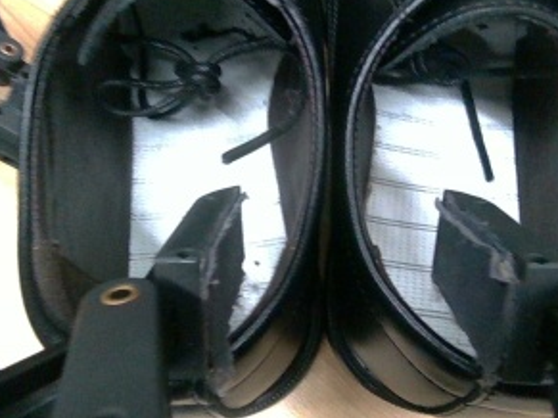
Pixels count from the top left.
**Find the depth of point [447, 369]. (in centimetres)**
That's 8.4 cm.

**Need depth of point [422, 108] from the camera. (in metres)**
Estimated at 0.196 m.

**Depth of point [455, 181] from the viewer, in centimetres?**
That's 18.8 cm.

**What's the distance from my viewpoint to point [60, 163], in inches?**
It's roughly 5.7 in from the lens.

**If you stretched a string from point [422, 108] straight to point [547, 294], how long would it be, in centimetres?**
I get 14.4 cm.

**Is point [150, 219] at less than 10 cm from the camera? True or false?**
False.

